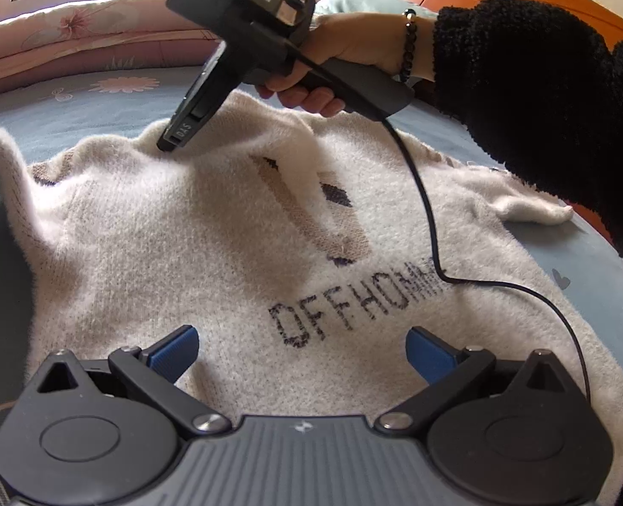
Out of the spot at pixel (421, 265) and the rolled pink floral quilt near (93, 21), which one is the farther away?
rolled pink floral quilt near (93, 21)
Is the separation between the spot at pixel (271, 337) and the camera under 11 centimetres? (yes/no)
No
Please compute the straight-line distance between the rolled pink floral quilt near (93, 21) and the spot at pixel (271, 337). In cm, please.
82.3
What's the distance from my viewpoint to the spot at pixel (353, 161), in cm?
35.5
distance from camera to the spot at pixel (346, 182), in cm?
31.5
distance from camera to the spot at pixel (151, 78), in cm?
53.6
